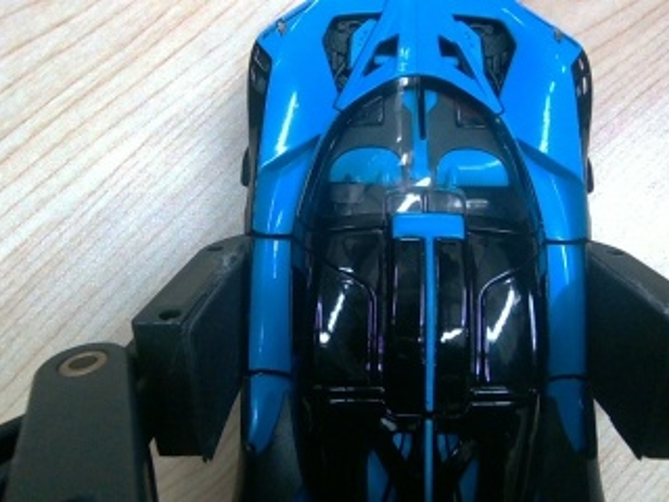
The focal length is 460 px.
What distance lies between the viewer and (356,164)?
74 millimetres

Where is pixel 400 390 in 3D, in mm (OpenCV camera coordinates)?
(10, 20, 66)

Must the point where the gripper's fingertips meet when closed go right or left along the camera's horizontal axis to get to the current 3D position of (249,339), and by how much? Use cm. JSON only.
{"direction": "left", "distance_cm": 3.1}

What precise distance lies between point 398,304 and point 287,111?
0.037 meters

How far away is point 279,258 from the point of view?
0.248ft

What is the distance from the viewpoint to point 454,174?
0.072 m

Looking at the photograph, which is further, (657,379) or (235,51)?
(235,51)

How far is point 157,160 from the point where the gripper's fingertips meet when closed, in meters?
0.068

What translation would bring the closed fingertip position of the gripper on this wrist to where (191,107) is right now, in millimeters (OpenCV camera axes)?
(-53, -43, 3)

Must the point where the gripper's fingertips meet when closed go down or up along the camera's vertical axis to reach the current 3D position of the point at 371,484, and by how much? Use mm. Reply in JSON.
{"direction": "down", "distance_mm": 27}

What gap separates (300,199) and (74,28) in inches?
3.57

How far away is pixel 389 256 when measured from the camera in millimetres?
68

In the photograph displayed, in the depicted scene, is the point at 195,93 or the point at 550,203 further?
the point at 195,93

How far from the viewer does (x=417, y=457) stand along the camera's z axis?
0.214 ft

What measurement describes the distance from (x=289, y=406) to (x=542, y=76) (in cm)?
6.9

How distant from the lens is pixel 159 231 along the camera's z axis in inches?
4.41

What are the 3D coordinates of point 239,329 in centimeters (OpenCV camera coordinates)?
(-1.5, 1.3, 7.6)

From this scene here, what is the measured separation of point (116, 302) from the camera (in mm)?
110

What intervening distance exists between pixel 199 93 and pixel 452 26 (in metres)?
0.067

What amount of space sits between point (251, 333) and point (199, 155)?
0.186 feet

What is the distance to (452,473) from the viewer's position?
0.215 ft

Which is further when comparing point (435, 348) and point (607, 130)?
point (607, 130)

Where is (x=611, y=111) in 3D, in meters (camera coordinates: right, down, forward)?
(0.069, -0.035, 0.108)

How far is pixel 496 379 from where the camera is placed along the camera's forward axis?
6.7 cm

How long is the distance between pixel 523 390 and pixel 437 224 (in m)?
0.028
